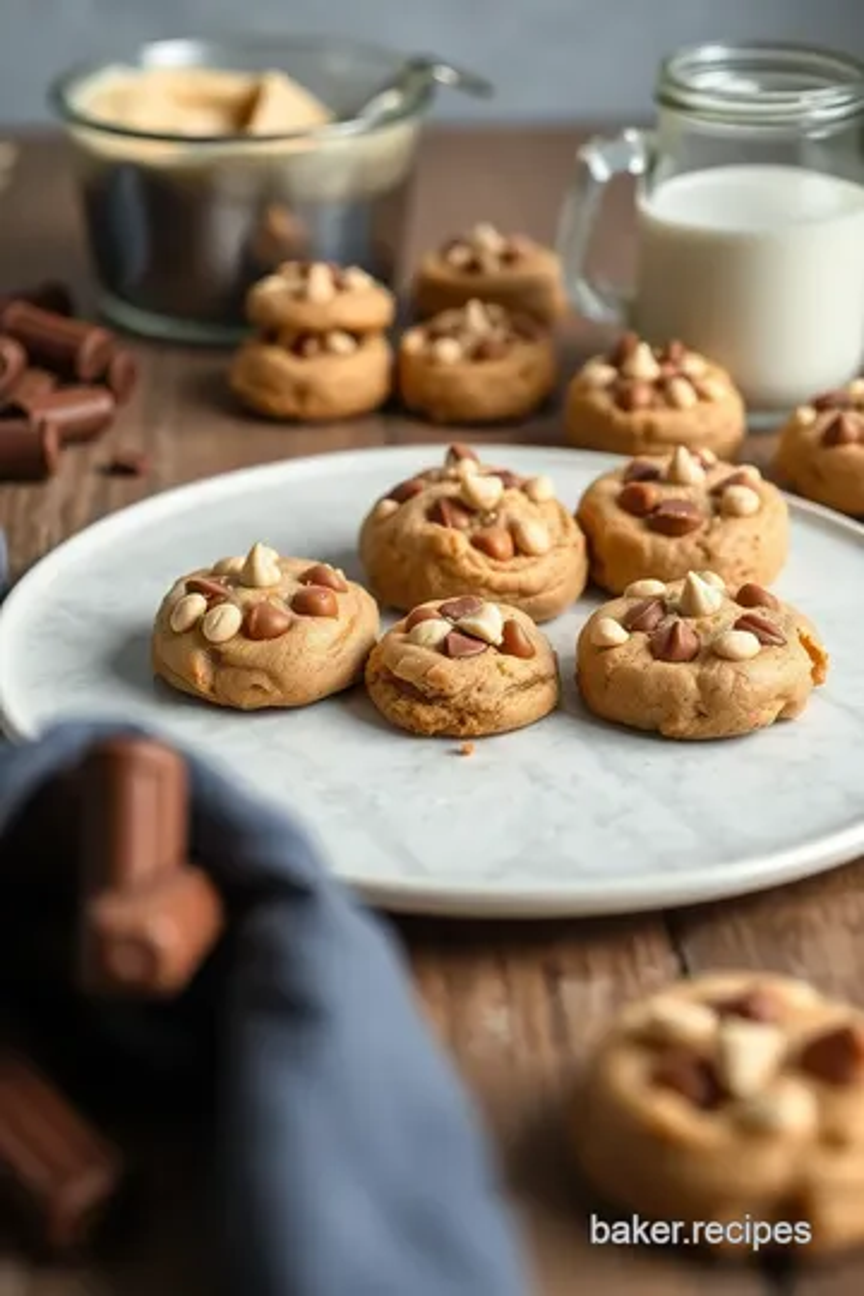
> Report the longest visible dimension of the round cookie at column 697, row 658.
0.067 m
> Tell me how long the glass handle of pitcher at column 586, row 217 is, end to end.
0.062 m
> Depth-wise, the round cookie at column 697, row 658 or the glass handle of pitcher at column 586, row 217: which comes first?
the round cookie
